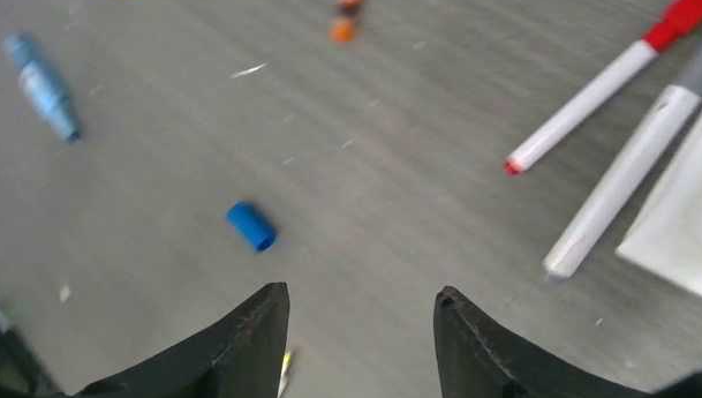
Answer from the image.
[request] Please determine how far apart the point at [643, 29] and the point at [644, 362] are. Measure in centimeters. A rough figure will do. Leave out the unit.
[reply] 14
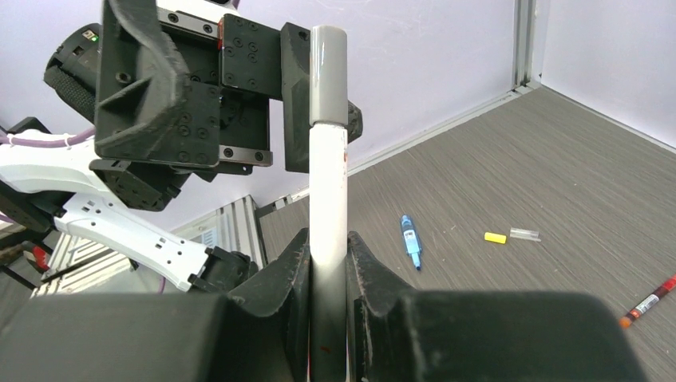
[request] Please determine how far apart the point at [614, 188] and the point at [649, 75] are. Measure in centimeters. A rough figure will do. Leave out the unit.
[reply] 20
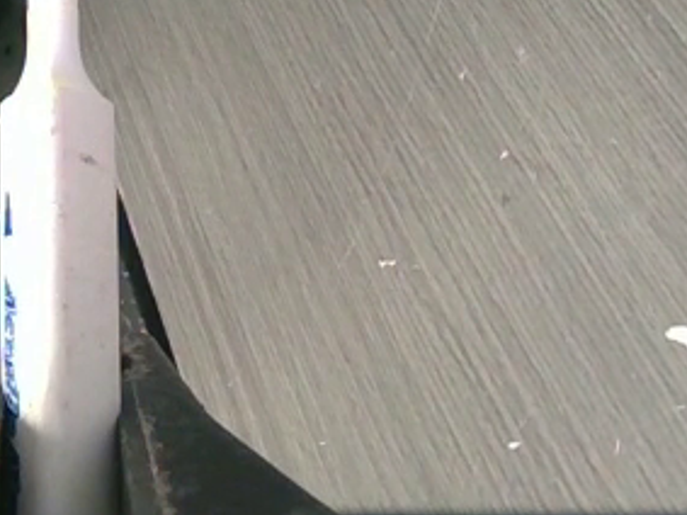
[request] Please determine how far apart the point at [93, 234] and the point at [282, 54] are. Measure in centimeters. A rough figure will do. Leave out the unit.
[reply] 35
